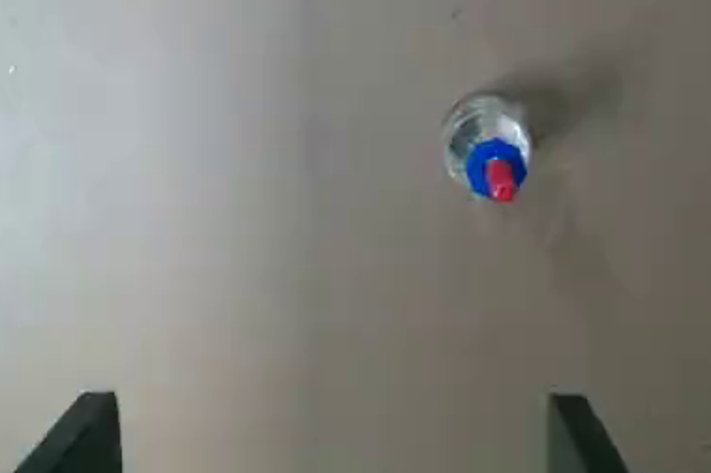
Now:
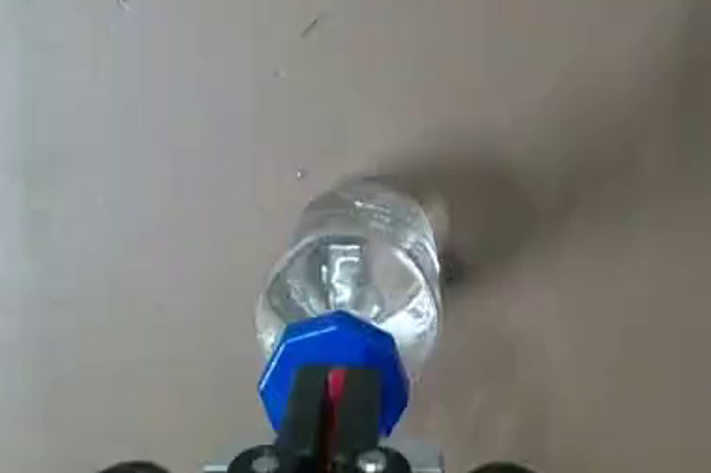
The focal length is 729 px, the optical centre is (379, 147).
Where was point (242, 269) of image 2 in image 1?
[416, 142]
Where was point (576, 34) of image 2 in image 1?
[591, 15]
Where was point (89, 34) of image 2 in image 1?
[339, 20]
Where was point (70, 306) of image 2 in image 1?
[322, 165]
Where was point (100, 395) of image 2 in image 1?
[336, 214]
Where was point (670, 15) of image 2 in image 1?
[638, 4]
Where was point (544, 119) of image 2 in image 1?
[575, 58]
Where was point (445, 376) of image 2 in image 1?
[522, 197]
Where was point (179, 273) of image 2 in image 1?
[382, 145]
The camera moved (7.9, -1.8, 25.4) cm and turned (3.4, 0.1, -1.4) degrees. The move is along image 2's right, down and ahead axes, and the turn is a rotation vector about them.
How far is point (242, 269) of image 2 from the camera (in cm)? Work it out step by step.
In image 1: (416, 142)
Lens distortion: small
With the camera's turn undone = (416, 142) rotated by (-3.4, -0.1, 1.4) degrees = (414, 186)
Parallax in x = 414 − 242 = 172 px
Pixels from centre = 414 − 379 = 35 px
Depth = (focal length × move right − pixels from centre × move ahead) ÷ parallax = (729 × 7.9 − 35 × 25.4) ÷ 172 = (5759.1 − 889) ÷ 172 = 4870.1 ÷ 172 = 28.3 cm
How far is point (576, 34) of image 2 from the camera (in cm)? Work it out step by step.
In image 1: (591, 15)
Lens distortion: small
With the camera's turn undone = (591, 15) rotated by (-3.4, -0.1, 1.4) degrees = (590, 64)
Parallax in y = 64 − 34 = 30 px
Pixels from centre = 64 − 147 = -83 px
Depth = (focal length × move down − pixels from centre × move ahead) ÷ parallax = (729 × (-1.8) − (-83) × 25.4) ÷ 30 = (-1312.2 − (-2108.2)) ÷ 30 = 796 ÷ 30 = 26.5 cm
